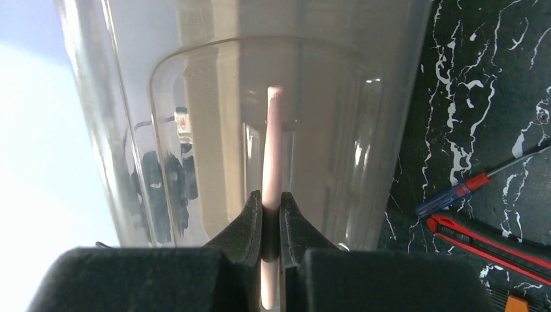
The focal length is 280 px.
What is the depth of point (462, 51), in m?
0.300
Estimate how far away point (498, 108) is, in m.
0.285
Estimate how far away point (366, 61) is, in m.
0.349
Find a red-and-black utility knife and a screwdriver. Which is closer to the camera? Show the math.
Red-and-black utility knife: pixel (523, 257), depth ~ 29.0 cm
Screwdriver: pixel (450, 195), depth ~ 33.3 cm
Depths: 29.0 < 33.3
Closer: red-and-black utility knife
